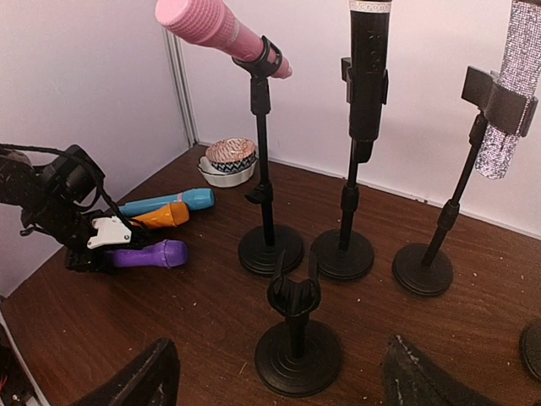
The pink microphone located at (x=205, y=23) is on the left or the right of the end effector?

Left.

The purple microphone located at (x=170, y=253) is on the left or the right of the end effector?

Left.

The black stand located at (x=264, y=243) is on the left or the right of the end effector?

Left.

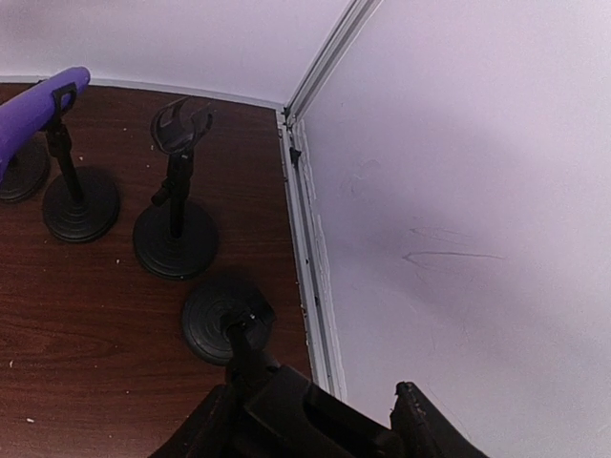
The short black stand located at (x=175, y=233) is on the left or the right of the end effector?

Left.

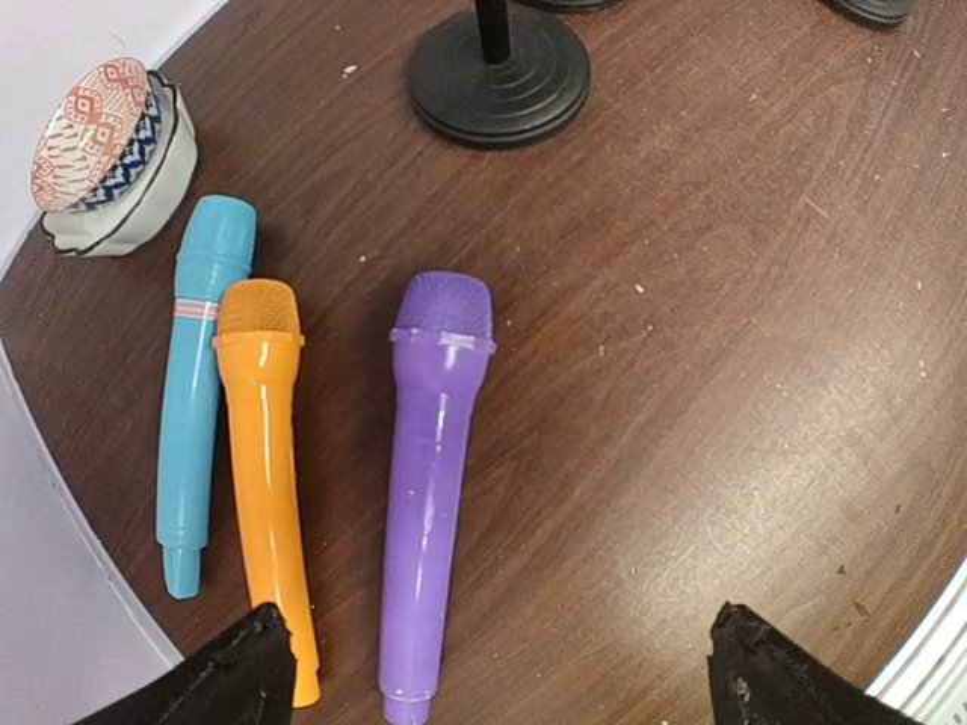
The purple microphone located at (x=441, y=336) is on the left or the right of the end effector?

Left.

